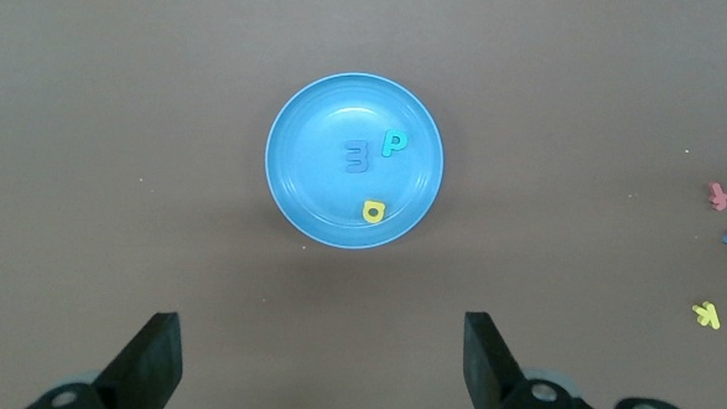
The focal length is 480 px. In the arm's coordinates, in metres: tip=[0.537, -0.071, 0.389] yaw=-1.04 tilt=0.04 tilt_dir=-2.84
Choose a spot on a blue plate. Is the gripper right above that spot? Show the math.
Blue plate: pixel (354, 155)
Spot straight below the gripper: (348, 154)
Gap right in the picture: about 0.008 m
Gap up in the picture: about -0.001 m
Picture right, in the arm's axes = (cos(yaw), sin(yaw)) = (cos(-1.04), sin(-1.04)) = (0.506, -0.862)
Picture up, in the arm's axes = (-sin(yaw), cos(yaw)) = (0.862, 0.506)
Move = gap right * picture right + gap up * picture up = 0.008 * (0.506, -0.862) + (-0.001) * (0.862, 0.506) = (0.003, -0.007) m
Target = tip + move = (0.537, -0.071) + (0.003, -0.007) = (0.540, -0.078) m
Length of the move = sqrt(0.003^2 + (-0.007)^2) = 0.008 m
Lined up (within 0.02 m)? 0.008 < 0.02, so yes
